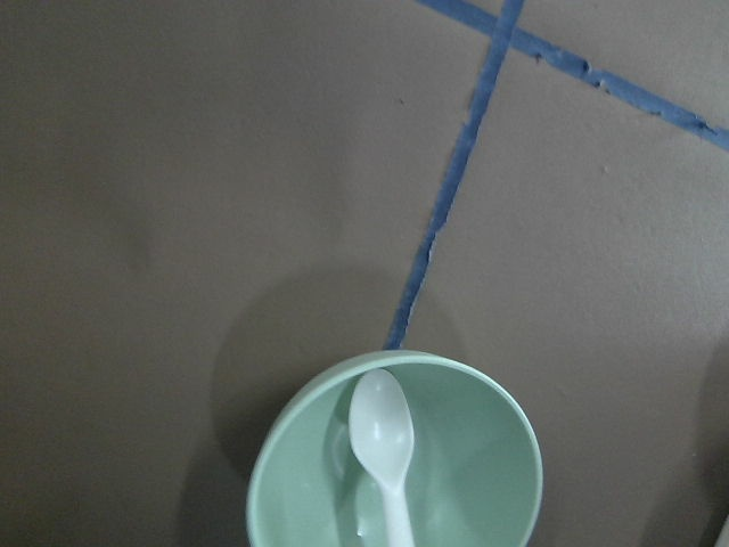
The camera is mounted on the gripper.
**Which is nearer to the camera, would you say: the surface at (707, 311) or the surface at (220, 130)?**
the surface at (220, 130)

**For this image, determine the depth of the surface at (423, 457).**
approximately 283 mm

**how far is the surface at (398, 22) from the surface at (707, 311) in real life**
approximately 245 mm

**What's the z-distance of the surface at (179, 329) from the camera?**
approximately 256 mm

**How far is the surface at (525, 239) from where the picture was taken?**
approximately 283 mm

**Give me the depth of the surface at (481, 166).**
approximately 271 mm

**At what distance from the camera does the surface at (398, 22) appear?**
approximately 249 mm

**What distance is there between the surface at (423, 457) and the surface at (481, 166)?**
approximately 156 mm

